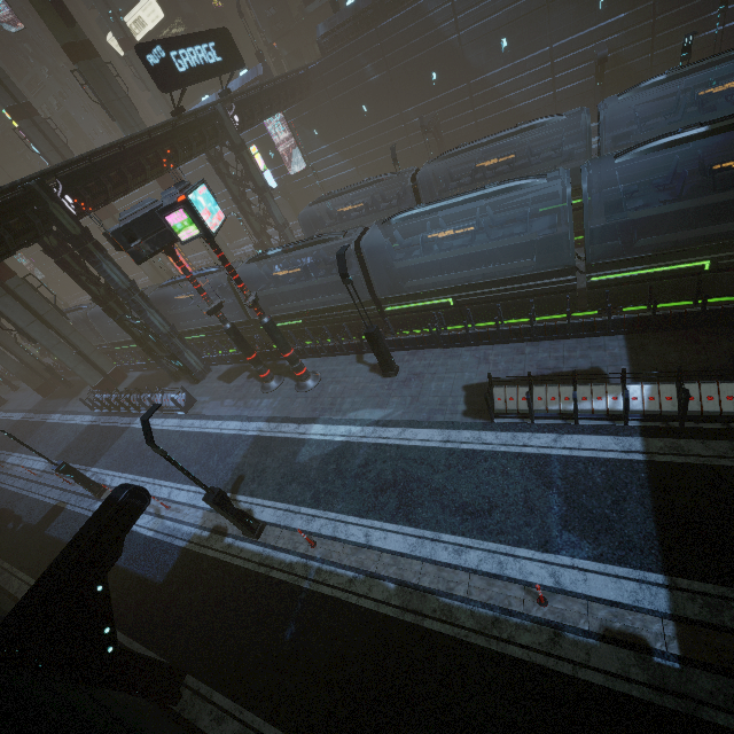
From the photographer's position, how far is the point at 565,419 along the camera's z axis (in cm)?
1109

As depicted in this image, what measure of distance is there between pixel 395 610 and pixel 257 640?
399 centimetres

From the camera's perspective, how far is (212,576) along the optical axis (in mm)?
12031

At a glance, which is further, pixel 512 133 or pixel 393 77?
pixel 393 77

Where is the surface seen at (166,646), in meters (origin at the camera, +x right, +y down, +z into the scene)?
(-5.93, 8.28, 10.88)

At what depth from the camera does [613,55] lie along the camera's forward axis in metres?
25.8

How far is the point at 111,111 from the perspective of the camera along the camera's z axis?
1101 inches

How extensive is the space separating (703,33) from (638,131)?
16.6 m

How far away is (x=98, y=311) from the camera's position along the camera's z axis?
29047 millimetres

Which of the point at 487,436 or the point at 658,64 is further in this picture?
the point at 658,64

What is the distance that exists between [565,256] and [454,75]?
79.1 ft

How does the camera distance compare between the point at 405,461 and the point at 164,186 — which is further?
the point at 164,186

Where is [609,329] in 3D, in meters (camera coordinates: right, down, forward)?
(8.38, -1.29, 12.67)

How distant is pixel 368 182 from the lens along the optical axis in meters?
21.3

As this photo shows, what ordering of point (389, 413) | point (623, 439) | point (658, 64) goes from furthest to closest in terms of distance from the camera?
point (658, 64), point (389, 413), point (623, 439)

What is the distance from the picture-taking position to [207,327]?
76.8 feet

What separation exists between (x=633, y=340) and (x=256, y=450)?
14.9 metres

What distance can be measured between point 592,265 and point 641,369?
395 centimetres

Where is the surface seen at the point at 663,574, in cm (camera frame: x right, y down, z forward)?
(621, 434, 769)

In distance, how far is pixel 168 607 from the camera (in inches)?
466

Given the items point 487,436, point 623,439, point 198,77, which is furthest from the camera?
point 198,77

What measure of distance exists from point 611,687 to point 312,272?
16985 millimetres

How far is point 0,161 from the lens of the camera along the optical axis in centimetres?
7812
